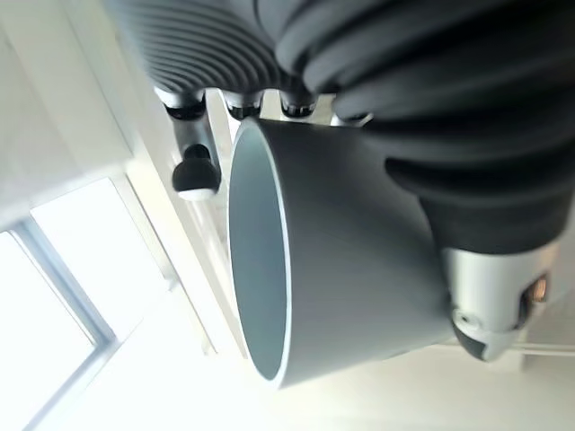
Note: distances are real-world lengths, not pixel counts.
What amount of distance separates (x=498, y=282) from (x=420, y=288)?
0.067ft

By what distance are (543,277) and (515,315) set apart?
0.013 meters

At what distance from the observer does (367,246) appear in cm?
8.4

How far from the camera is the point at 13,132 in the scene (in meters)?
1.054

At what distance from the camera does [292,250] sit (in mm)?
79

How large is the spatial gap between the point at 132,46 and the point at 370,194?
0.081 meters

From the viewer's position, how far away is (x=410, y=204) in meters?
0.090

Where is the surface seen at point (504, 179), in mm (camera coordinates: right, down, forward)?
(40, -10, 53)

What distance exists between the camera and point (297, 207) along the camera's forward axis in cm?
8.2

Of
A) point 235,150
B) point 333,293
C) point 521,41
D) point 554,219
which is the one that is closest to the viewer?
point 521,41

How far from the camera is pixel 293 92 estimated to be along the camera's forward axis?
10.9cm

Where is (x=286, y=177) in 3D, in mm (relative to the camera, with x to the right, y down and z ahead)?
(-2, -16, 84)

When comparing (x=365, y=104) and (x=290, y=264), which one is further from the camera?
(x=290, y=264)

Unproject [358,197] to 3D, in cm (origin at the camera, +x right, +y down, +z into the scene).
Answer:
(2.1, -1.0, 8.9)

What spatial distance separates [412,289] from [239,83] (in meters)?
0.091

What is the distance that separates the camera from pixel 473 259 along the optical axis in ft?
0.230

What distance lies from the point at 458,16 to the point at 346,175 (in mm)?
53

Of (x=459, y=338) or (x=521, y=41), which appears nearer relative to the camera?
(x=521, y=41)

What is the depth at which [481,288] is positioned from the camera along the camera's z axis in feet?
0.246

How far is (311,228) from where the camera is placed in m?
0.082

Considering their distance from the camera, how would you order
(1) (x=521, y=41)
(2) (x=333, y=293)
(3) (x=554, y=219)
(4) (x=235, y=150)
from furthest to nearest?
(4) (x=235, y=150) > (2) (x=333, y=293) > (3) (x=554, y=219) > (1) (x=521, y=41)

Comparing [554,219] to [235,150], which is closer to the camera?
[554,219]
